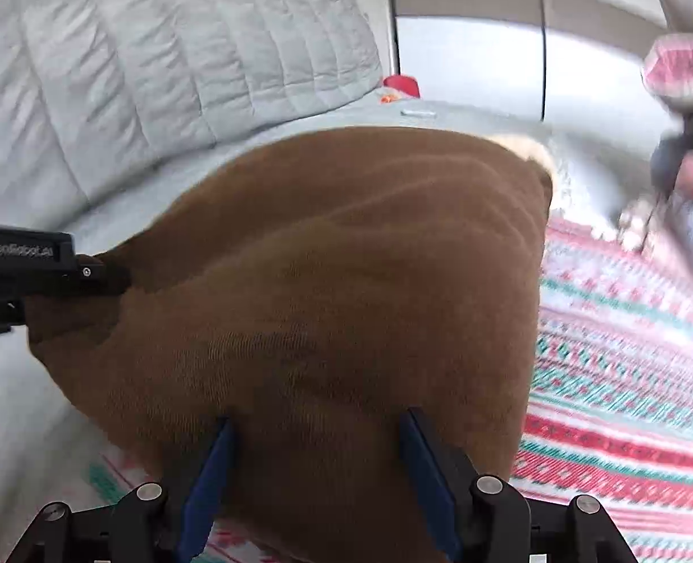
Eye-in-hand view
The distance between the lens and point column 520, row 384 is 4.4 in.
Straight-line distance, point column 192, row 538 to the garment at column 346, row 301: 3.6 in.
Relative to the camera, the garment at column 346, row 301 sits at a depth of 4.9 in.
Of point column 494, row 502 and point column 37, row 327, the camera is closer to point column 494, row 502.
